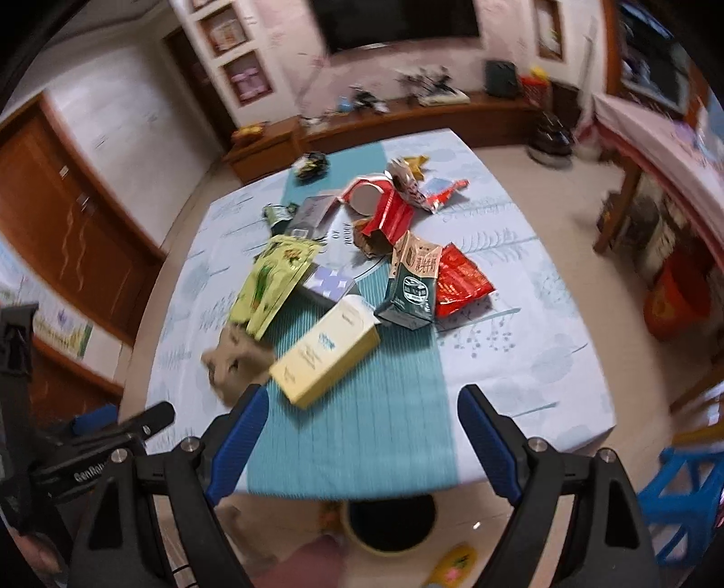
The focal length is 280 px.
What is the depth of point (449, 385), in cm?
26.3
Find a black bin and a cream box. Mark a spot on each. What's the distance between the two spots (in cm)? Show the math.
Black bin: pixel (388, 520), depth ≈ 64.2 cm
Cream box: pixel (327, 349), depth ≈ 27.1 cm
Difference in the image plane ≈ 59.2 cm
Depth difference = 64.2 - 27.1 = 37.1 cm
Distance = √(difference in the image plane² + depth difference²) = √(59.2² + 37.1²) = 69.9 cm
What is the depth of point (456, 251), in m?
0.33
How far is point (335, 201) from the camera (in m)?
0.44
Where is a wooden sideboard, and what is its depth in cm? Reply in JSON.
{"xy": [407, 116], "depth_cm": 139.7}
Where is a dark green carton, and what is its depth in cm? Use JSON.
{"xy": [414, 283], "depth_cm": 28.9}
